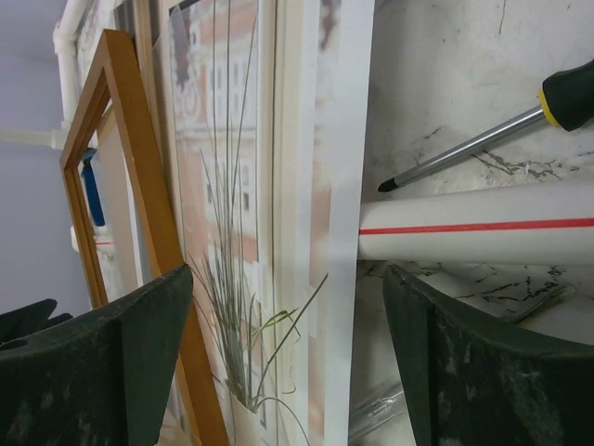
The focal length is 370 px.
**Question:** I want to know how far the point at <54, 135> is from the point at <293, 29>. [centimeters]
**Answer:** 64.4cm

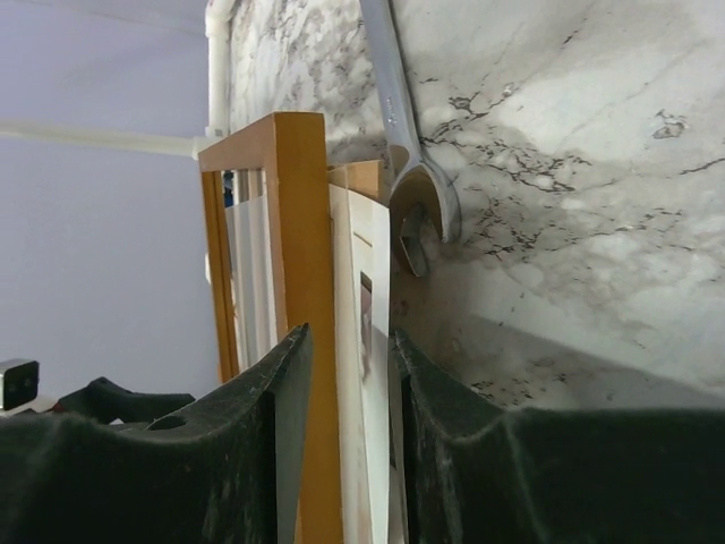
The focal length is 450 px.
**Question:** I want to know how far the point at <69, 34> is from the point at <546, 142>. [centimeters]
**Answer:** 83.2cm

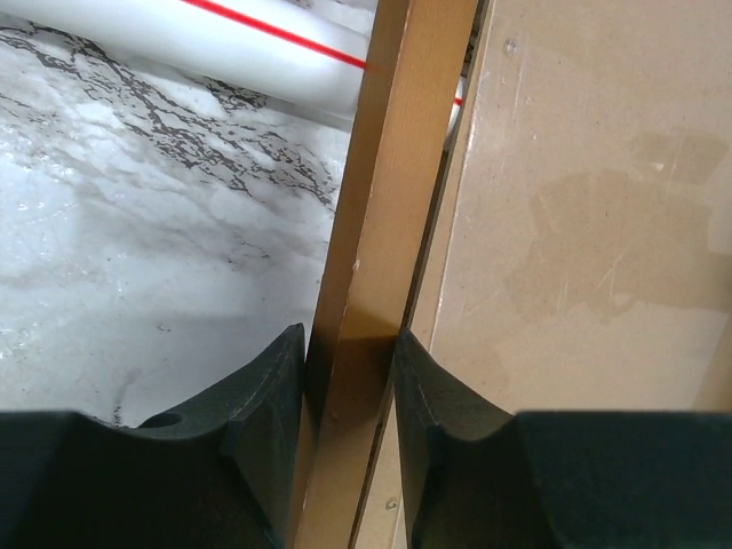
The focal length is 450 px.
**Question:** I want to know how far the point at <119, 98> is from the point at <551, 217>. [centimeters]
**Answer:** 15.4cm

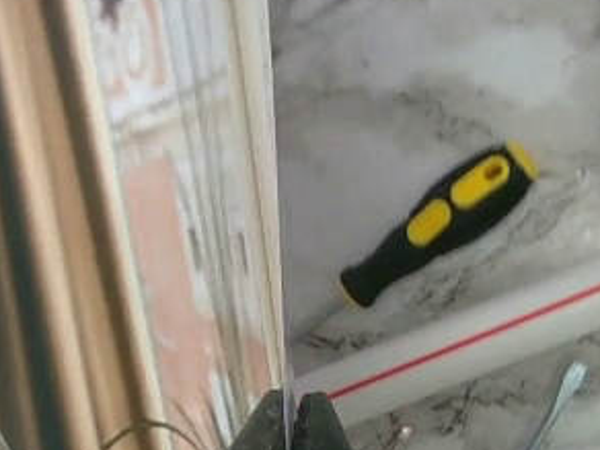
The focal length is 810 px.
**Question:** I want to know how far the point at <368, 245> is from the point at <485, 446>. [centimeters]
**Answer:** 9.1cm

